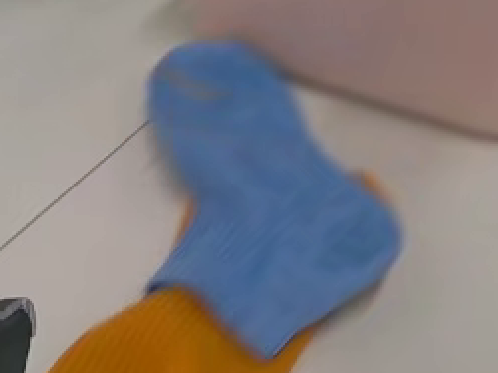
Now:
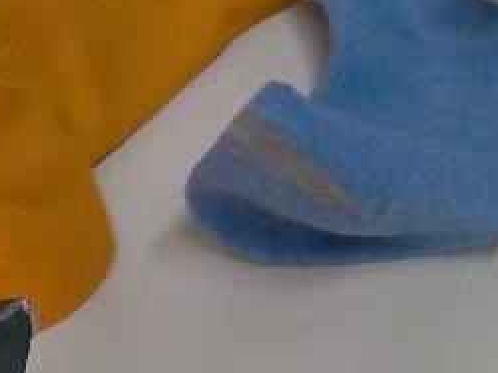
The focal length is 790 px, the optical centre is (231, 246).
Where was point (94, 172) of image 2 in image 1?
out of view
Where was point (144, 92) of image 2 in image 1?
out of view
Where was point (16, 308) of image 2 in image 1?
on the gripper
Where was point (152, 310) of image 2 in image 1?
out of view
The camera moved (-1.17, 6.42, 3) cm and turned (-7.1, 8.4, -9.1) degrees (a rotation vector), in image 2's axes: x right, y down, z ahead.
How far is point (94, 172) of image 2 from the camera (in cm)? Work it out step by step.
Match in image 1: out of view, so can't triangulate
Depth by eye ≈ 22.6 cm
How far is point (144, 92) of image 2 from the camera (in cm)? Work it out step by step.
Match in image 1: out of view, so can't triangulate
Depth by eye ≈ 24.7 cm
